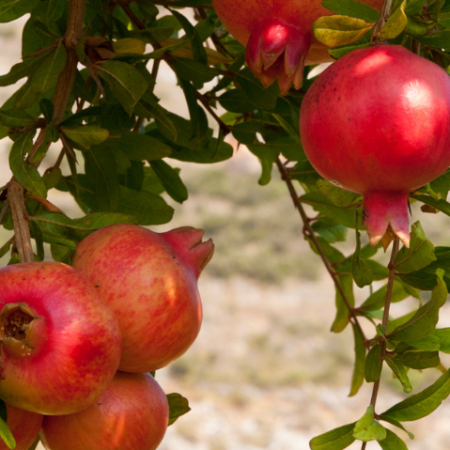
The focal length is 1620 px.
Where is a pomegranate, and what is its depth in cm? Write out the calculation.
Location: (383, 131)
Edges: (380, 46), (387, 242)
Size in the image = sqrt((387 - 380)^2 + (242 - 46)^2) = 196 px
Real size: about 8.7 cm
Depth = focal length * real size / size in the image = 1620 * 8.7 / 196 = 71.9 cm
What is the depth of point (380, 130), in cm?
70.8
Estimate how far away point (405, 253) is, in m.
0.79
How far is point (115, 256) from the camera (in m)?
0.80
